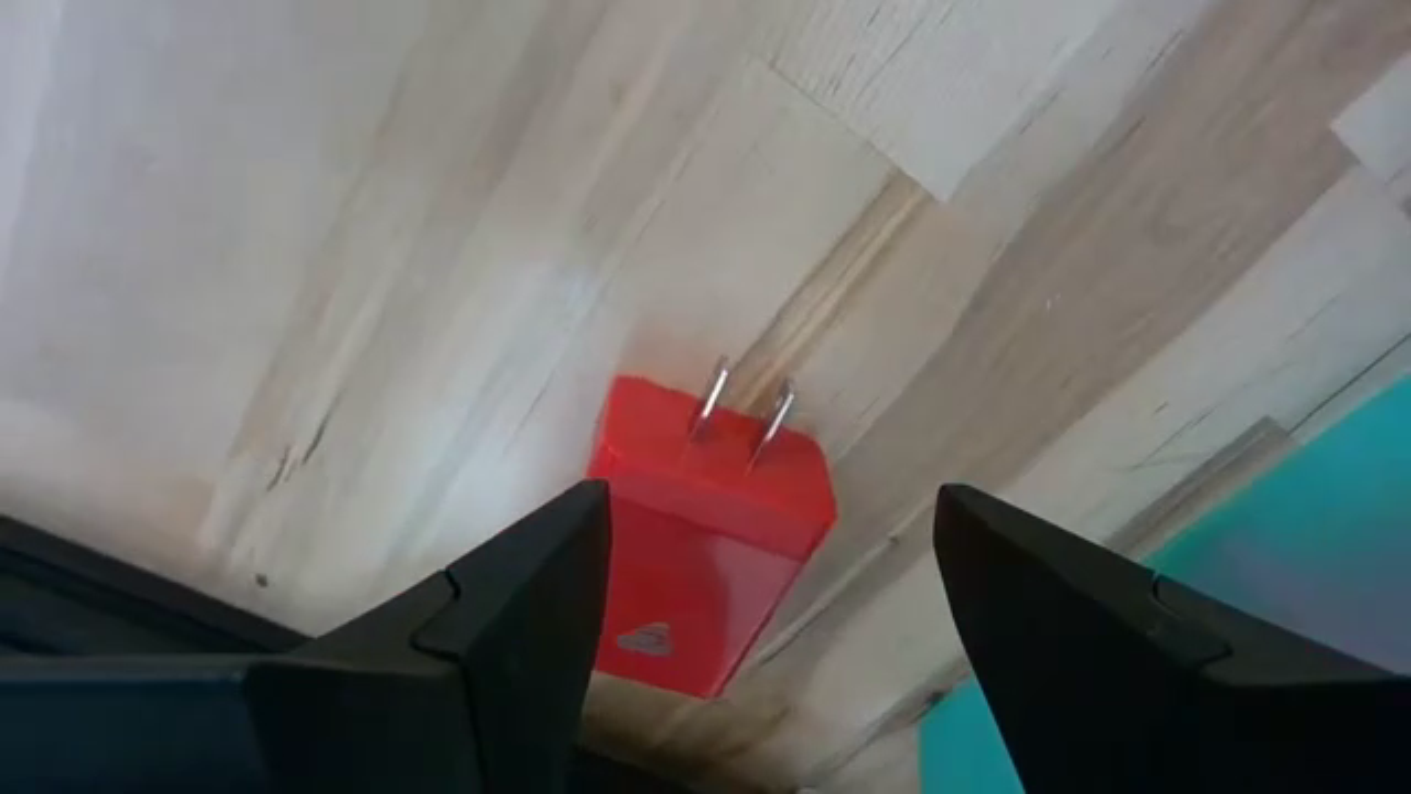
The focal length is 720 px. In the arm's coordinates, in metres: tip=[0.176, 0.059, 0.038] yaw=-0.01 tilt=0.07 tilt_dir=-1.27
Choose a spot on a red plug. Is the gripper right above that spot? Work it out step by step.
Red plug: at (711, 530)
Where the gripper would land: (756, 412)
Offset right in the image ≈ -0.010 m
Offset up in the image ≈ -0.014 m
Image right, in the arm's axes = (cos(yaw), sin(yaw)) = (cos(-0.01), sin(-0.01)) = (1.000, -0.010)
Image up, in the arm's axes = (-sin(yaw), cos(yaw)) = (0.010, 1.000)
Move = offset right × image right + offset up × image up = -0.010 × (1.000, -0.010) + (-0.014) × (0.010, 1.000) = (-0.010, -0.014) m
Goal = tip + move = (0.176, 0.059) + (-0.010, -0.014) = (0.166, 0.045) m
Distance to move = √((-0.010)² + (-0.014)²) = 0.017 m
Lined up (within 0.02 m)? 0.017 < 0.02, so yes
